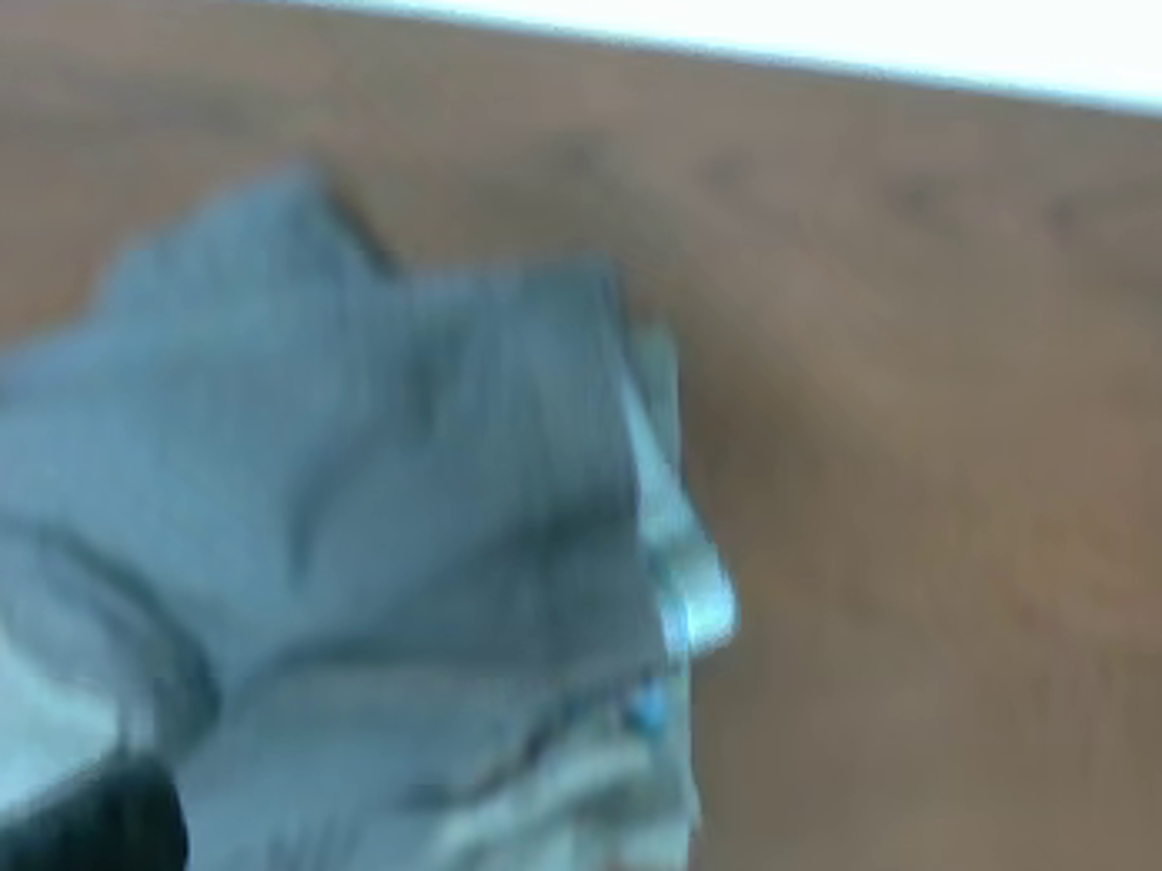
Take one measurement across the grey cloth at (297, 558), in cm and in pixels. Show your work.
True size ~ 23.7 cm
Edge pixels: (65, 677), (620, 393)
Size in pixels = sqrt((620 - 65)**2 + (677 - 393)**2) = 623 px
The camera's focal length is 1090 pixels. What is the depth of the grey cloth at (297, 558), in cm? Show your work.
Distance from the camera = focal length * true size / size in pixels = 1090 * 23.7 / 623 = 41.5 cm
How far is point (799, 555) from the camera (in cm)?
52.3
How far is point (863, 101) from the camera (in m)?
0.665
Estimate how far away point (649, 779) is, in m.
0.433
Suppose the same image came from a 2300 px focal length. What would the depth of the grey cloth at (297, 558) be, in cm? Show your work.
Distance from the camera = focal length * true size / size in pixels = 2300 * 23.7 / 623 = 87.5 cm
